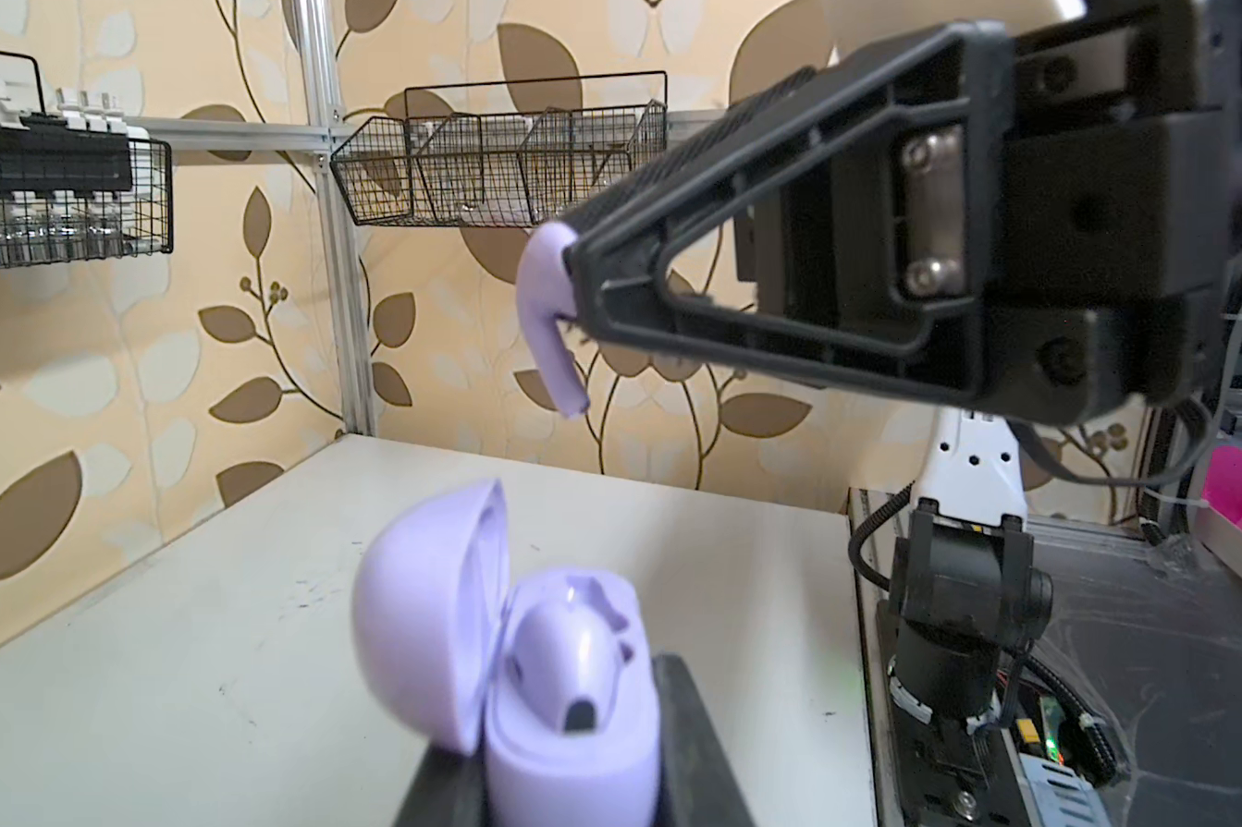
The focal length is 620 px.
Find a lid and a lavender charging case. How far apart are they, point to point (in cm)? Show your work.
Lid: at (431, 581), depth ≈ 7.1 cm
Lavender charging case: at (511, 674), depth ≈ 7.2 cm
Difference across the image ≈ 1.4 cm
Depth difference = 7.2 − 7.1 = 0.1 cm
Distance = √(difference across the image² + depth difference²) = √(1.4² + 0.1²) = 1.4 cm
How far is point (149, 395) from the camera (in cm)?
68.8
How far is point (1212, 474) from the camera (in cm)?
61.5
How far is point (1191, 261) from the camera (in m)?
0.099
